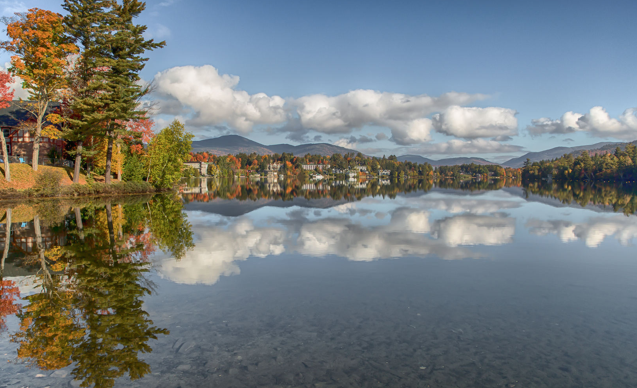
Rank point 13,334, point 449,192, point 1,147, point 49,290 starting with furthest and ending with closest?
point 449,192
point 1,147
point 49,290
point 13,334

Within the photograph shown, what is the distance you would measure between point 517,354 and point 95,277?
9.79 meters

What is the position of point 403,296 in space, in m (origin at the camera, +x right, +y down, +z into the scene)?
(1.99, 2.40, 8.46)

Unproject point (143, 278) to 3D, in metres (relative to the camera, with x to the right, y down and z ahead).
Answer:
(-4.65, 2.24, 9.53)

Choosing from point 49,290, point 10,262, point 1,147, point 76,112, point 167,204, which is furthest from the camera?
point 1,147

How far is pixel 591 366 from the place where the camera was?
548 centimetres

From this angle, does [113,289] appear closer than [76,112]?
Yes

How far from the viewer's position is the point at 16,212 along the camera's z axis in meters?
22.6

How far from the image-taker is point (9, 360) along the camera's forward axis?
5438 mm

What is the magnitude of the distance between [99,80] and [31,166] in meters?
11.7

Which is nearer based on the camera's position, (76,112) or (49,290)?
(49,290)

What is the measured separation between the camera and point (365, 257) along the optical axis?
41.5 feet

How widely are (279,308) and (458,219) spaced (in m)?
18.3

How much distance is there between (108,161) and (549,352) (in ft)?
136

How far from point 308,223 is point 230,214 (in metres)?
7.29

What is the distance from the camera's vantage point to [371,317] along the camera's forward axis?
23.8ft

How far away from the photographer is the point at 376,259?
1227 centimetres

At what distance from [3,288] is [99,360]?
546 centimetres

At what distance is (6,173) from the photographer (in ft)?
105

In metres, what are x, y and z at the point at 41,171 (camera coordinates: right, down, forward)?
(-27.09, -2.17, 34.94)

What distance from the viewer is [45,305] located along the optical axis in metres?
7.45

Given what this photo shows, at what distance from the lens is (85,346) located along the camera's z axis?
576 cm

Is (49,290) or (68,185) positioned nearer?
(49,290)
